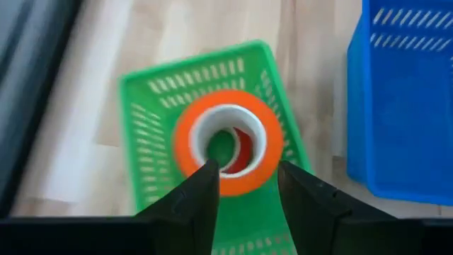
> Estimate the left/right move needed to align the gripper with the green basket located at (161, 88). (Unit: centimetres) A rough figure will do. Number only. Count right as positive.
-6
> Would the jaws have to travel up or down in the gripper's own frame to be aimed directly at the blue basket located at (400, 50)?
up
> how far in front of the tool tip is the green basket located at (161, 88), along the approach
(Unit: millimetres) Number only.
79
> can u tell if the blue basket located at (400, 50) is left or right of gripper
right
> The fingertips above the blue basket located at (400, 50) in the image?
no
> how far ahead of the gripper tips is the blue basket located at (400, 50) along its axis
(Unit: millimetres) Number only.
131
